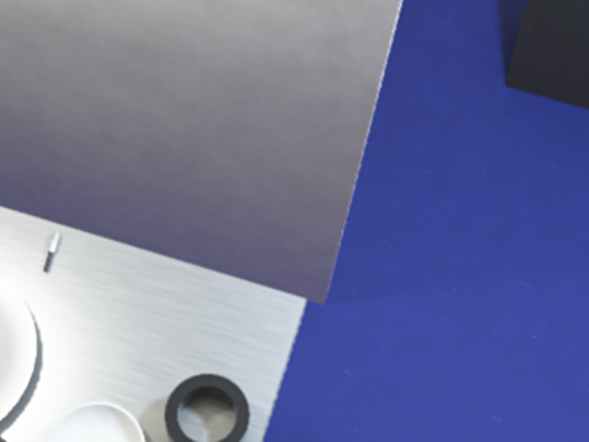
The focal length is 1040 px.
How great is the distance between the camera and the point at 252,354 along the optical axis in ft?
4.676

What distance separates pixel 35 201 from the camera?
2.269 metres

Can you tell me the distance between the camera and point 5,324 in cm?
140.9

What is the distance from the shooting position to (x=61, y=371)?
1.395 meters

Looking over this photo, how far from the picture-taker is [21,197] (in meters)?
2.271

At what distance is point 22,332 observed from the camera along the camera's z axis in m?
1.399

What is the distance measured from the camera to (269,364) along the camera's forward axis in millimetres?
1420

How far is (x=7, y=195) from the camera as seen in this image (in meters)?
2.285
